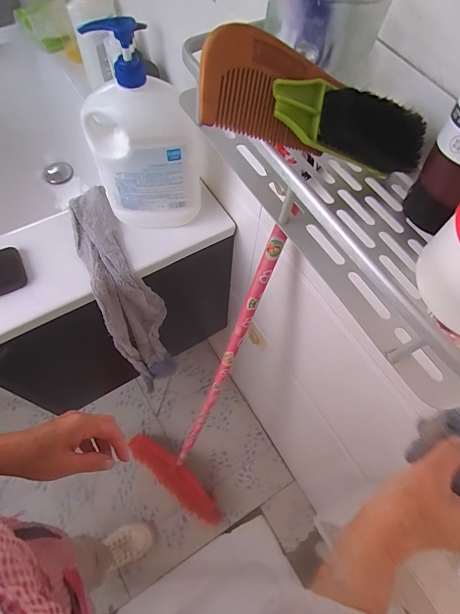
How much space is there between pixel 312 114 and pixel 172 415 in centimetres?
126.2

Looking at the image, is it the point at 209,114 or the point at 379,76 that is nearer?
the point at 209,114

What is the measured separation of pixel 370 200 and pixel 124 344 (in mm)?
580

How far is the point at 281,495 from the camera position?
4.057 feet

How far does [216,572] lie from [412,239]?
126.8cm

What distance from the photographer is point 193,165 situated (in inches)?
22.30

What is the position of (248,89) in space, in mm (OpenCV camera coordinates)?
(11, -121, 205)

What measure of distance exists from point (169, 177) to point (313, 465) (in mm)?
1079

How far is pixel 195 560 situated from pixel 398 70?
1349 millimetres

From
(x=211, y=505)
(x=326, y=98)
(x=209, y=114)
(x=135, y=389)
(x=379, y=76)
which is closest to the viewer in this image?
(x=209, y=114)

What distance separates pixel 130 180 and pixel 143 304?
8.62 inches

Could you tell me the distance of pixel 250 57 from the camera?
198mm

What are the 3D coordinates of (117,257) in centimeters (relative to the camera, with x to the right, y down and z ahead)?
(-18.2, -8.0, 59.8)

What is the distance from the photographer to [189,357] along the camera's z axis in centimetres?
151.3

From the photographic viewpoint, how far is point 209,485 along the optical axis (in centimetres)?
121.1

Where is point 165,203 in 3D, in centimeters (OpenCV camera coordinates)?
(-10.5, -16.8, 60.0)

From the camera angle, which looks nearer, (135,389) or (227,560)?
(227,560)

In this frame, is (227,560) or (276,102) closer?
(276,102)

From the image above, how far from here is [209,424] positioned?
4.339 ft

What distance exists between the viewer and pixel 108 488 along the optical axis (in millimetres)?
1241

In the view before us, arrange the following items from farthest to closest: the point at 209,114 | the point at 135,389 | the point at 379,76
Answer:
1. the point at 135,389
2. the point at 379,76
3. the point at 209,114

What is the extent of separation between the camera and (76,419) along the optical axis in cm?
41.9

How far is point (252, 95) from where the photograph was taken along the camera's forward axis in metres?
0.207
